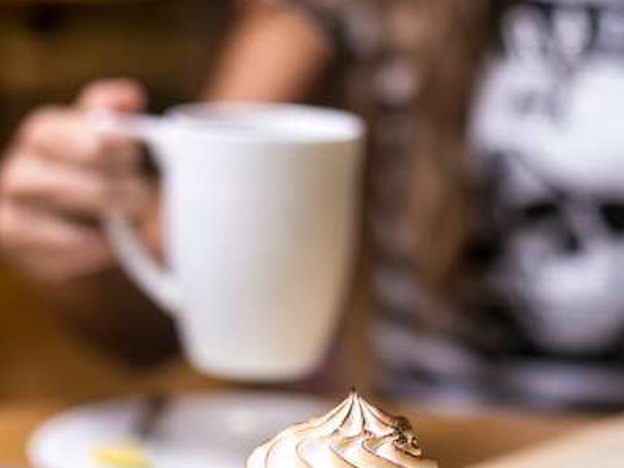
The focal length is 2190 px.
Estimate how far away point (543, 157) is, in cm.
110.5
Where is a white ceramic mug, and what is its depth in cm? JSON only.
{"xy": [249, 233], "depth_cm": 88.0}
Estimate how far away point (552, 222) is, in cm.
111.8
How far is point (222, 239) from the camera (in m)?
0.89
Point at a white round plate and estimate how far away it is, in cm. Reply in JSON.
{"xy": [175, 445], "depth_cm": 89.3}
